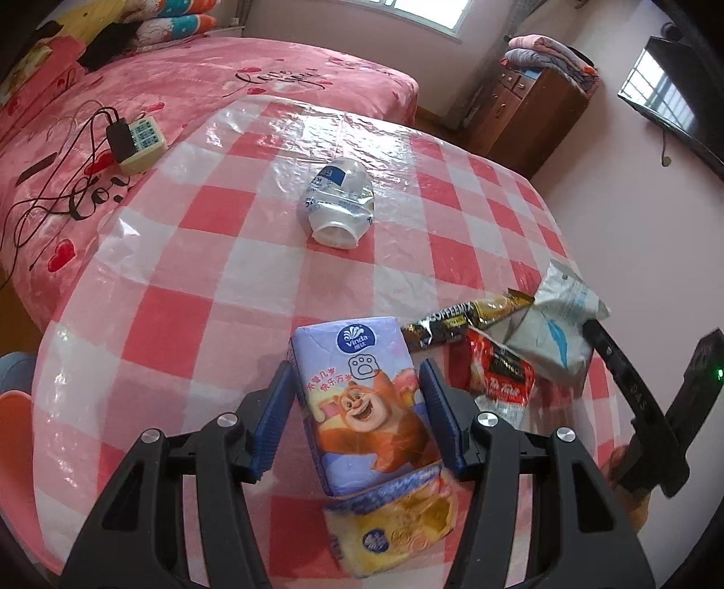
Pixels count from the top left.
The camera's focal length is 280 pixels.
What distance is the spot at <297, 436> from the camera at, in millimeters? Around 141mm
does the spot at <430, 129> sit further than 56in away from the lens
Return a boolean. True
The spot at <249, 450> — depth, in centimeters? Around 7cm
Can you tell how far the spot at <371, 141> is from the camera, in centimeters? Around 34cm
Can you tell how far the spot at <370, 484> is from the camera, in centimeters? Around 8cm
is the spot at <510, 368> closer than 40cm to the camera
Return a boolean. True
